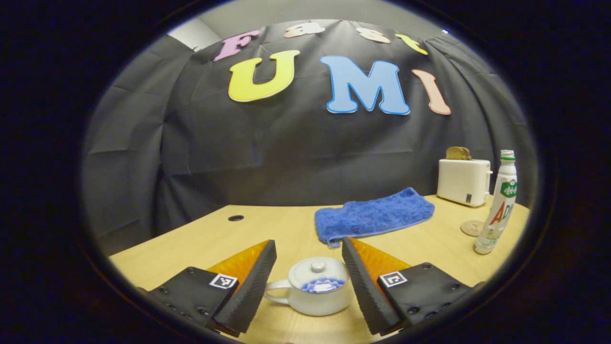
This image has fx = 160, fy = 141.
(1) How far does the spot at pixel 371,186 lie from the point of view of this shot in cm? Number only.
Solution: 54.6
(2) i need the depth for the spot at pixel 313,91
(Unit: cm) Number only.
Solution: 50.7
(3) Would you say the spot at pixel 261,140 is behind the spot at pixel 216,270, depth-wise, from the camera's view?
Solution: Yes.
